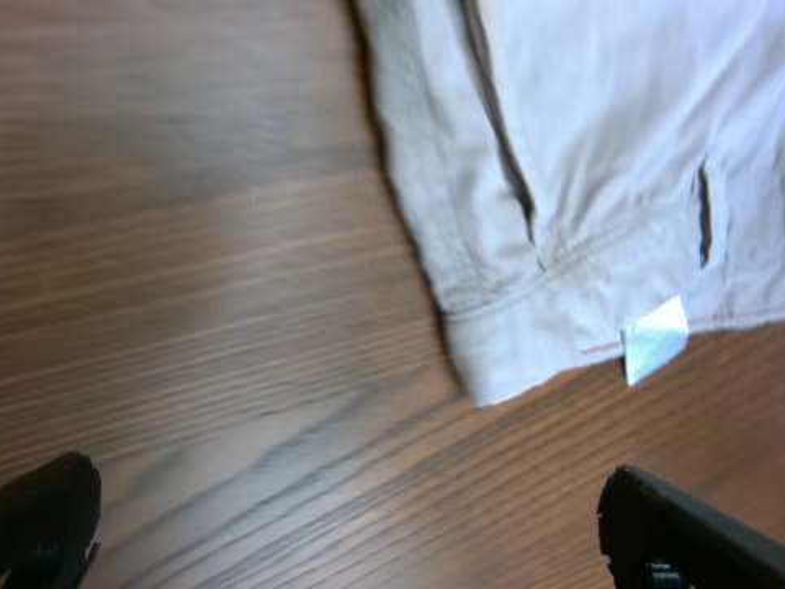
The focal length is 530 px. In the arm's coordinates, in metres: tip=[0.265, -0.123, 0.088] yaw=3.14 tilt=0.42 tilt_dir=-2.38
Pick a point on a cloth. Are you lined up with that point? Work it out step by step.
Cloth: pixel (630, 138)
Spot straight below the gripper: (263, 343)
Gap right in the image ≈ 0.157 m
Gap up in the image ≈ 0.078 m
Image right, in the arm's axes = (cos(yaw), sin(yaw)) = (cos(3.14), sin(3.14)) = (-1.000, 0.002)
Image up, in the arm's axes = (-sin(yaw), cos(yaw)) = (-0.002, -1.000)
Move = gap right * image right + gap up * image up = 0.157 * (-1.000, 0.002) + 0.078 * (-0.002, -1.000) = (-0.157, -0.078) m
New position = tip + move = (0.265, -0.123) + (-0.157, -0.078) = (0.108, -0.201) m
Distance to move = sqrt((-0.157)^2 + (-0.078)^2) = 0.175 m
Lined up (within 0.02 m)? 0.175 >= 0.02, so no
